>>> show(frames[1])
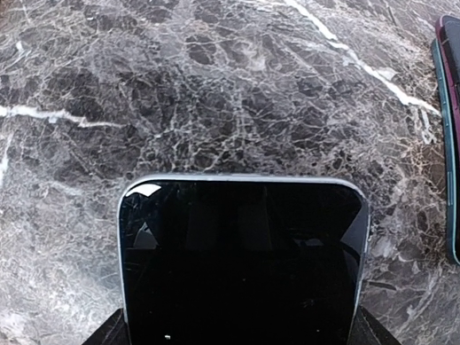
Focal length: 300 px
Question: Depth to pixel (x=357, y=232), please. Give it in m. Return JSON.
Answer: {"value_m": 0.079}

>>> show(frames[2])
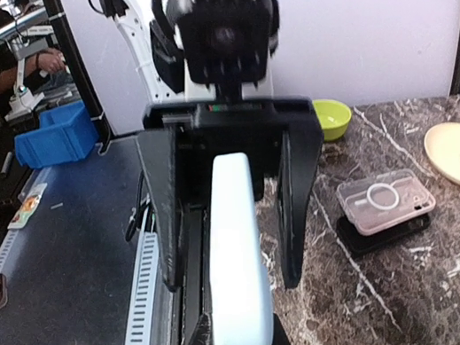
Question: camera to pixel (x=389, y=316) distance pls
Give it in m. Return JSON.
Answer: {"value_m": 0.328}

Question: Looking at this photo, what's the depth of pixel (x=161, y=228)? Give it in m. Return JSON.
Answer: {"value_m": 0.133}

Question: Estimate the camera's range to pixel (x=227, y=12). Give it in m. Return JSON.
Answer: {"value_m": 0.102}

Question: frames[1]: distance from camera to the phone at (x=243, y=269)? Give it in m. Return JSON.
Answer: {"value_m": 0.079}

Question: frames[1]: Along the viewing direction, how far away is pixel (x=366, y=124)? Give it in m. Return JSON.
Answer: {"value_m": 0.143}

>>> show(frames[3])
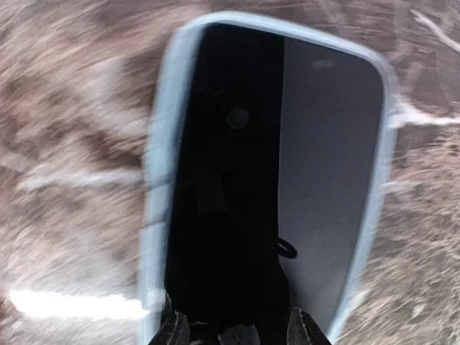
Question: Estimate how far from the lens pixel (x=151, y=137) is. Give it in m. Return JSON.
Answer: {"value_m": 0.098}

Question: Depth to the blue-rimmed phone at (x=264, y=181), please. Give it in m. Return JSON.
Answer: {"value_m": 0.105}

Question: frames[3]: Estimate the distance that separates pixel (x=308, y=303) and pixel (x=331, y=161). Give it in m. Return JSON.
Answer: {"value_m": 0.058}

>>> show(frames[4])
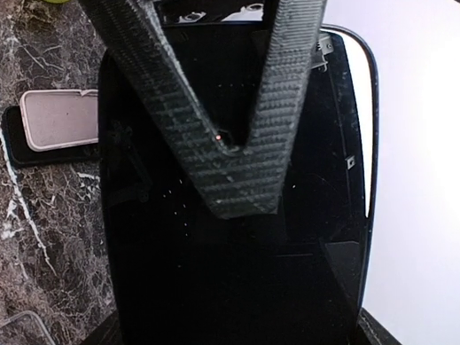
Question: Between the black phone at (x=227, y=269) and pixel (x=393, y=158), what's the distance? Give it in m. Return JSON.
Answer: {"value_m": 0.582}

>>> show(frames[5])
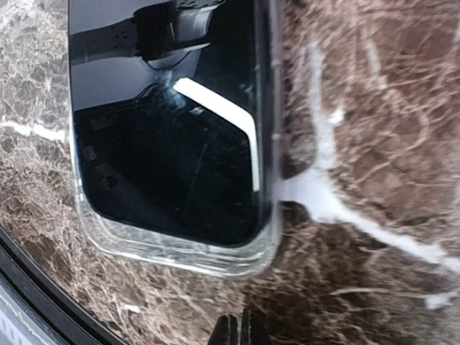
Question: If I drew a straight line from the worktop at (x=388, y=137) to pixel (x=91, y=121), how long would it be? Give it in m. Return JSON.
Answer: {"value_m": 0.090}

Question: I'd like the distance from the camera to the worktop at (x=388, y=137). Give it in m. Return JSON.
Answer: {"value_m": 0.076}

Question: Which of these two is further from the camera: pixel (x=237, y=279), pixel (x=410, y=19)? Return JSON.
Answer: {"value": "pixel (x=237, y=279)"}

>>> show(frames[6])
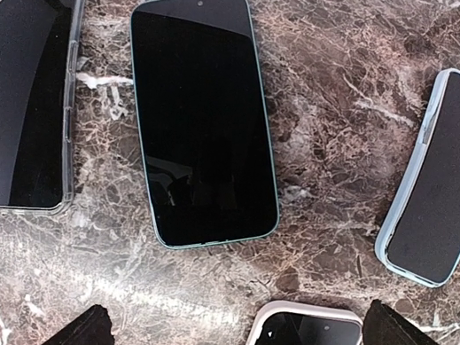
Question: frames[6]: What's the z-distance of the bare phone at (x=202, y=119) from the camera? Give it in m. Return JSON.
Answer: {"value_m": 0.165}

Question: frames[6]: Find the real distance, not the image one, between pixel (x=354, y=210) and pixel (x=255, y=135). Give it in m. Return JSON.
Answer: {"value_m": 0.080}

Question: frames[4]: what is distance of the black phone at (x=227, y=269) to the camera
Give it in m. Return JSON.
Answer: {"value_m": 0.076}

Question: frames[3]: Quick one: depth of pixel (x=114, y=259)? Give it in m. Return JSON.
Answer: {"value_m": 0.103}

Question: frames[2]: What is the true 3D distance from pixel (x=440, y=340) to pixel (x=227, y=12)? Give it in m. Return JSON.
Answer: {"value_m": 0.422}

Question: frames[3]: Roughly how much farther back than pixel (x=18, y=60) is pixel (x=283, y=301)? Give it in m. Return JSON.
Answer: {"value_m": 0.025}

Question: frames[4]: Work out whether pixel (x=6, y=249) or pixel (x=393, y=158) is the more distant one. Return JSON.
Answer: {"value": "pixel (x=393, y=158)"}

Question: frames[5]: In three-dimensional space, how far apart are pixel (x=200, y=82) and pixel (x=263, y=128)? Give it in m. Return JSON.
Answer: {"value_m": 0.020}

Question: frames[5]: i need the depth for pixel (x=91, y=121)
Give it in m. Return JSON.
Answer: {"value_m": 0.090}

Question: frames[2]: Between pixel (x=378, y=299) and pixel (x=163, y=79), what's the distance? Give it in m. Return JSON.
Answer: {"value_m": 0.378}

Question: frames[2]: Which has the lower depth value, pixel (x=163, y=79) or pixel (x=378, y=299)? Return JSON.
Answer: {"value": "pixel (x=163, y=79)"}

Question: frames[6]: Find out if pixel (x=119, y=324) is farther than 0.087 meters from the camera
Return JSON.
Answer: {"value": true}

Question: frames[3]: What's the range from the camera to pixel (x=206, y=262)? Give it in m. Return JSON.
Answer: {"value_m": 0.106}

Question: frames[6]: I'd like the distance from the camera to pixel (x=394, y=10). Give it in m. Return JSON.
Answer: {"value_m": 0.178}

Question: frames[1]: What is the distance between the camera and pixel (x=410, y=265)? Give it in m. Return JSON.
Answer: {"value_m": 0.131}

